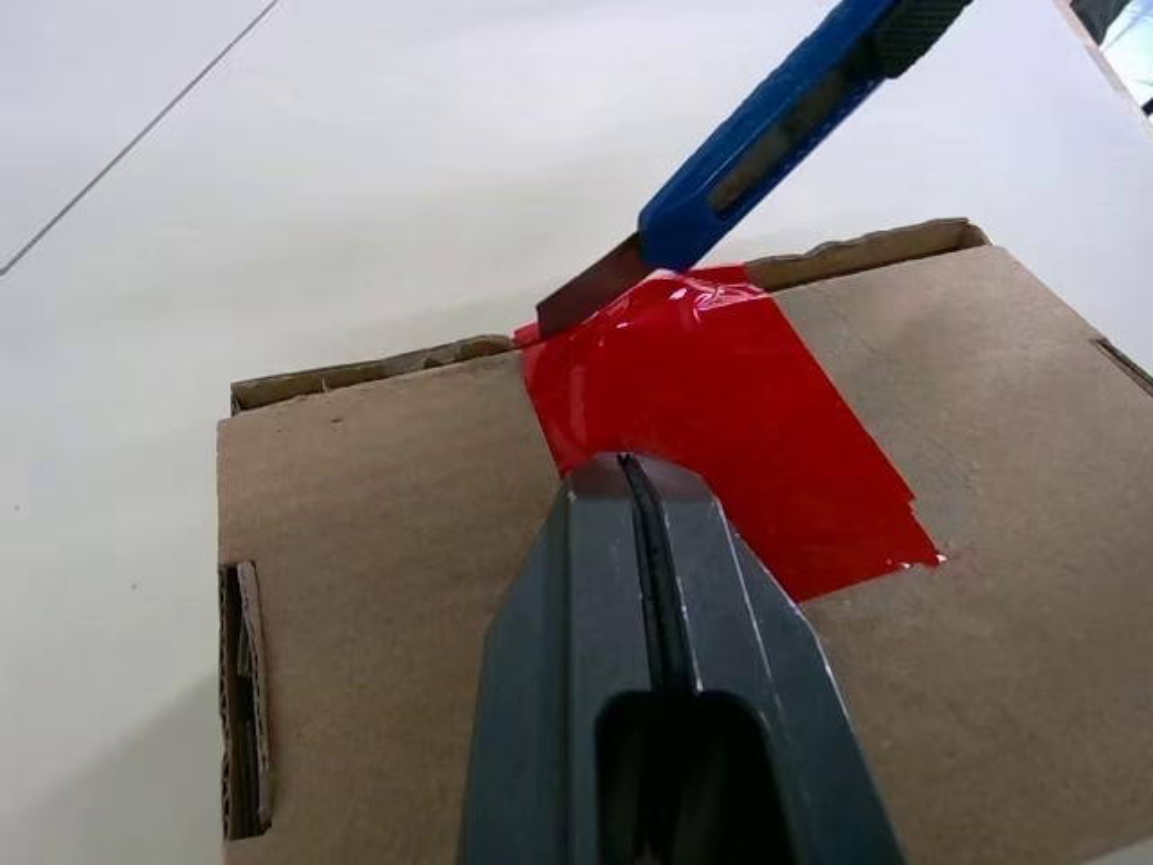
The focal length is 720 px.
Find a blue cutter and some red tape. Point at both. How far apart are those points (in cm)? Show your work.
Blue cutter: pixel (871, 40), depth ≈ 9.8 cm
Red tape: pixel (690, 373), depth ≈ 11.4 cm
Offset in the image plane ≈ 5.0 cm
Depth offset = 11.4 - 9.8 = 1.6 cm
Total distance = √(offset in the image plane² + depth offset²) = √(5.0² + 1.6²) = 5.2 cm
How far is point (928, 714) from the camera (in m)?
0.087
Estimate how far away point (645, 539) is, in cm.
7.0
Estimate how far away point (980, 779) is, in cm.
8.1
